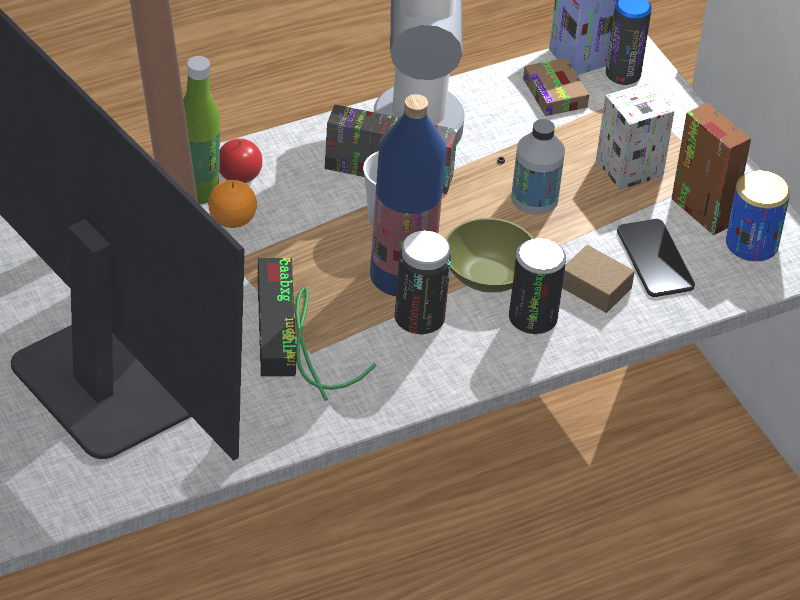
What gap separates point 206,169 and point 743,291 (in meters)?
0.753

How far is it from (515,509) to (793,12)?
895 millimetres

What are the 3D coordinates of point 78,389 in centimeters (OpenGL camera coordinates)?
(-41.4, -11.5, -362.6)

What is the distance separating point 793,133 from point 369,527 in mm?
885

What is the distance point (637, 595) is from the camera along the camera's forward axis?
427.6cm

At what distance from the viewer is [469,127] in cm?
404.4

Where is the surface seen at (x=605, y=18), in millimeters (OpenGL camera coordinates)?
(298, 409, -4084)

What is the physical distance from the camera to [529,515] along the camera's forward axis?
172.29 inches

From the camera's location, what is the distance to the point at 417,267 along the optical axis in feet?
11.992

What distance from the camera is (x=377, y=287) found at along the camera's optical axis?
3.801m

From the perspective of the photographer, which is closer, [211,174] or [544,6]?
[211,174]

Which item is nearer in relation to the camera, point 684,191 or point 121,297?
point 121,297

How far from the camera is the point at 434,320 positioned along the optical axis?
372.5 cm

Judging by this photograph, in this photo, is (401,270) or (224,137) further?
(224,137)

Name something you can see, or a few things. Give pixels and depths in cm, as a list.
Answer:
- box [556,86]: 407.8 cm
- phone [655,257]: 386.5 cm

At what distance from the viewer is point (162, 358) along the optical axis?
135.86 inches

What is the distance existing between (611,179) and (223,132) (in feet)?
3.805

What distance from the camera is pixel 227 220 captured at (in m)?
3.834
